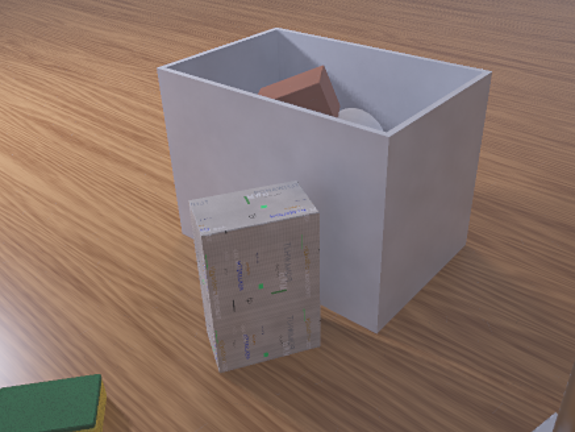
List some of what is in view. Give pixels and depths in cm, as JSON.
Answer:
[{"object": "box", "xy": [258, 273], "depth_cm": 52.3}, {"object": "sponge", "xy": [46, 418], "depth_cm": 49.9}]

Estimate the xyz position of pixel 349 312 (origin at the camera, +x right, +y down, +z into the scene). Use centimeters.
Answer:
(6.5, 10.1, 62.2)

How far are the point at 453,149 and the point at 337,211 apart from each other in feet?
0.464

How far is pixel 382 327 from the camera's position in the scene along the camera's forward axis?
0.614m

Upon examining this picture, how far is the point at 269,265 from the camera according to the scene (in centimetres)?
52.2

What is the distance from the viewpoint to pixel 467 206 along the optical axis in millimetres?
694

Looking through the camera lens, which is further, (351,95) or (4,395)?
(351,95)

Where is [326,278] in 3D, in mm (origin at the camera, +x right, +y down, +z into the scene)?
(41, 65, 622)

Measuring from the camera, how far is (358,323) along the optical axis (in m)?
0.620

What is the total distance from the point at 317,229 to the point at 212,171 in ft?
0.658

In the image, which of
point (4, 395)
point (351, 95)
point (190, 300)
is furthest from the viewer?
point (351, 95)

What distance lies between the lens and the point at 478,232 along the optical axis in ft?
2.476

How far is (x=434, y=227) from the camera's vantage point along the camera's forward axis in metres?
0.635

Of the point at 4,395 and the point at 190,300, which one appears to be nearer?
the point at 4,395

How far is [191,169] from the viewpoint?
699 millimetres

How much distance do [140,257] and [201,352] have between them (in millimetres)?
189

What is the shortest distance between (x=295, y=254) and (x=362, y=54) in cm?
30.1

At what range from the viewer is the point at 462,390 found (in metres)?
0.542
